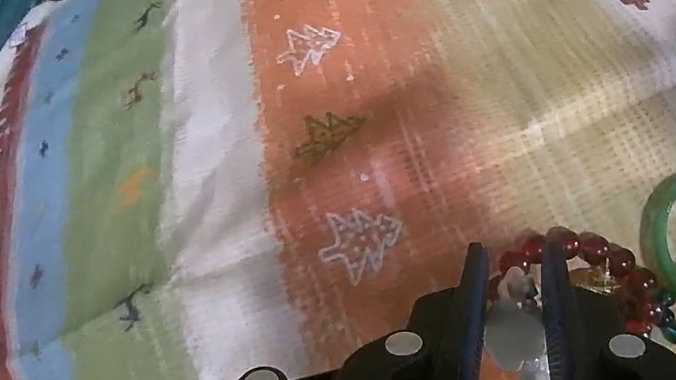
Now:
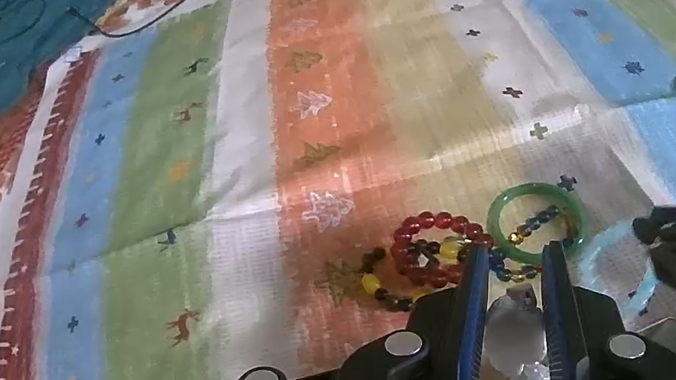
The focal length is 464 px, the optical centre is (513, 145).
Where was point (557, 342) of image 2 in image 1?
on the gripper
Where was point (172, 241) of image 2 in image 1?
[135, 317]
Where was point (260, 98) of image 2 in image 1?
[232, 48]
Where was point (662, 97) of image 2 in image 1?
out of view
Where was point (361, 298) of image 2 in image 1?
out of view
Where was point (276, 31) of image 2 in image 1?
out of view
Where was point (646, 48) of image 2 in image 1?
out of view
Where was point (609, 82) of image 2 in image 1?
out of view
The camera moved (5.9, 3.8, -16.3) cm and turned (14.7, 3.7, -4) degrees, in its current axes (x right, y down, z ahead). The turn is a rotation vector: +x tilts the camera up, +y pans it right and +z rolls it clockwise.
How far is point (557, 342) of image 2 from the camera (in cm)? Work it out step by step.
Match in image 1: it moves with the camera, so can't triangulate
Depth by eye ≈ 8.4 cm
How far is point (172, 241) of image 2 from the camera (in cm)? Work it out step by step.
Match in image 1: (135, 317)
Lens distortion: too large to triangulate
Depth by eye ≈ 30.1 cm
